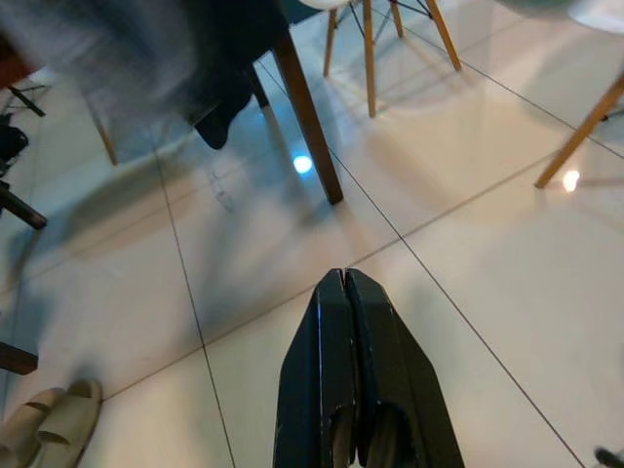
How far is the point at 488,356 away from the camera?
75.3 cm

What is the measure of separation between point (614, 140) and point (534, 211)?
0.253 meters

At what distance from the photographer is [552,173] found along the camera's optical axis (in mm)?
859

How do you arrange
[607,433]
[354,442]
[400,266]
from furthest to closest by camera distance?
[400,266] → [607,433] → [354,442]

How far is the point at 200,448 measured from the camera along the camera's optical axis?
81.3 centimetres

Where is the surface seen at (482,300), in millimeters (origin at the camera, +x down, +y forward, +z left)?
(146, 807, -349)

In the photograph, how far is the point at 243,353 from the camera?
895mm

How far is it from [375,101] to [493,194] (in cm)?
48.6

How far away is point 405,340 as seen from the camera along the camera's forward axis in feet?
0.264

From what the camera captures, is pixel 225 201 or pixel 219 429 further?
pixel 225 201

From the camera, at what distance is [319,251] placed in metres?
0.977

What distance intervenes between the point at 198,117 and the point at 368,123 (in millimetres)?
611

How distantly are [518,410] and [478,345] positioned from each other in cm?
12.6

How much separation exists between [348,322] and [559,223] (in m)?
0.921

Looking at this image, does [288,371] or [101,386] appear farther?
[101,386]

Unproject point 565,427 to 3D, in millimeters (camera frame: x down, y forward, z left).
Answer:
(333, 663, -426)

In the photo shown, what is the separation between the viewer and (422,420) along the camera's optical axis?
0.217 feet

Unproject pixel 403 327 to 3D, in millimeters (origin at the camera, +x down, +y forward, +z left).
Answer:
(21, 84, -20)

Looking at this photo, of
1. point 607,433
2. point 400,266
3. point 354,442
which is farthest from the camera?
point 400,266

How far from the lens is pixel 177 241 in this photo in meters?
1.157

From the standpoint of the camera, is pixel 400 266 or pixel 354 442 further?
pixel 400 266

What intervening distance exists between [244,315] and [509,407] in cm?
58.1

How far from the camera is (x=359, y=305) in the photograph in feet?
0.278
